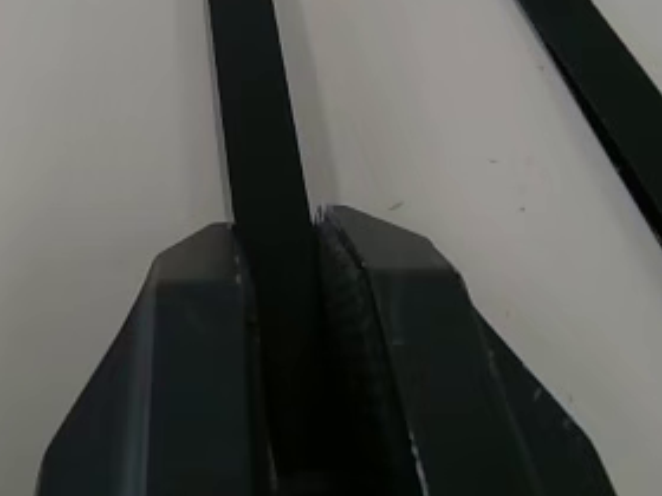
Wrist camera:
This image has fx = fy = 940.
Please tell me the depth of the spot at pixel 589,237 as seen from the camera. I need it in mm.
approx. 110 mm
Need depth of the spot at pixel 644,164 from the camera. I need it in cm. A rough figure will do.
approx. 11 cm
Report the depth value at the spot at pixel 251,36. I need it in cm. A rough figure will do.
approx. 12 cm
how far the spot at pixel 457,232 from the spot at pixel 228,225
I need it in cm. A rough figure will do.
approx. 3 cm
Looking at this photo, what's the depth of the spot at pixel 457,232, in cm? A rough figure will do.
approx. 11 cm
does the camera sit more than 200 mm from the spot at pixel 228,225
no
